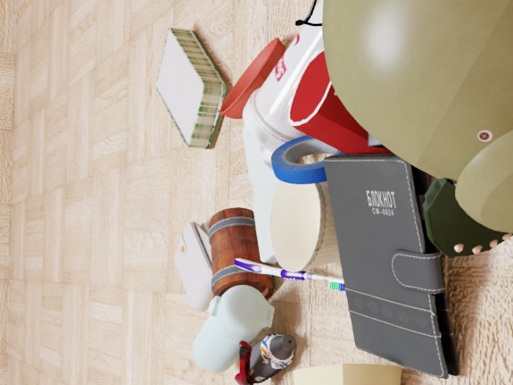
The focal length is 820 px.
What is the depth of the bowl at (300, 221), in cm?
92.1
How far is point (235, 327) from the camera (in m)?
1.038
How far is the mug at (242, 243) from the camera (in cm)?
109.9
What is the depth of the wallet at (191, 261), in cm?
124.5
